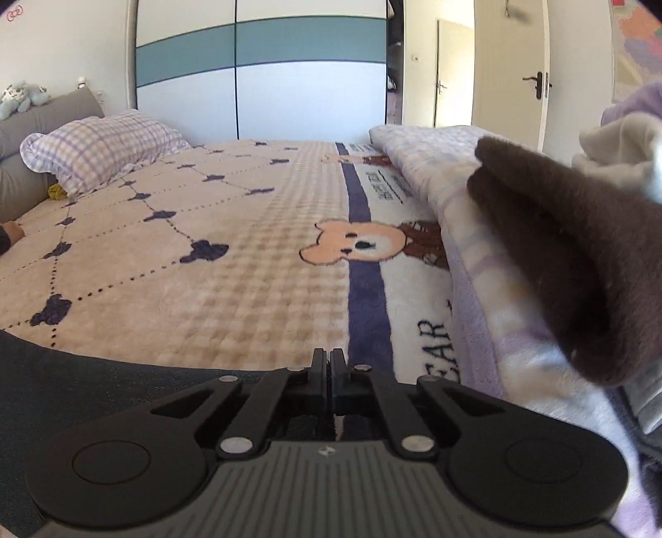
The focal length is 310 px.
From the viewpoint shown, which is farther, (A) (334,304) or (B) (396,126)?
(B) (396,126)

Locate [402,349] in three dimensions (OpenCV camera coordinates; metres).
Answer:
(0.056, 0.050, 0.221)

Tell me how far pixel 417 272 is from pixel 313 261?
0.371 ft

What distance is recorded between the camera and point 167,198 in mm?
590

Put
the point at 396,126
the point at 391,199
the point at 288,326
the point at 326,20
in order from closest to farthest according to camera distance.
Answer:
1. the point at 288,326
2. the point at 391,199
3. the point at 396,126
4. the point at 326,20

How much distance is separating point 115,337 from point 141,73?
2.13 metres

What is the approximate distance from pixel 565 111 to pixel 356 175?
5.235 ft

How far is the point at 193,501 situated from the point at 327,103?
1858mm

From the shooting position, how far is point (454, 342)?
0.22 m

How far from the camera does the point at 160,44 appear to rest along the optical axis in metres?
1.31

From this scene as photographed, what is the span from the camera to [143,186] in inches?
27.79

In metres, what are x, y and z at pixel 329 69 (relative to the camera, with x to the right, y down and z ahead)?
(0.009, -1.205, 1.455)

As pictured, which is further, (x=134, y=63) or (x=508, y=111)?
(x=508, y=111)

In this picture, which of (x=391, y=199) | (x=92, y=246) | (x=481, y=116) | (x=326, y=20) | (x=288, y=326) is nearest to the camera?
(x=288, y=326)

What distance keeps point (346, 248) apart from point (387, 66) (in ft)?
5.43

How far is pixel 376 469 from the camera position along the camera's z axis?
4.9cm

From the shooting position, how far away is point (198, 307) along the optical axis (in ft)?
0.88

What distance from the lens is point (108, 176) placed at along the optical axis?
80.1cm

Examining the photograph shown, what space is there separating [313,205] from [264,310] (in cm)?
28.2

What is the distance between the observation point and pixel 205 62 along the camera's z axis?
1415mm

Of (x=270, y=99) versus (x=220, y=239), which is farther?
(x=270, y=99)

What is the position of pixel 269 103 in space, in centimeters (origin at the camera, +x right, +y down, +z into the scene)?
(-34.1, -103.9, 156.9)

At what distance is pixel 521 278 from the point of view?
0.15 metres
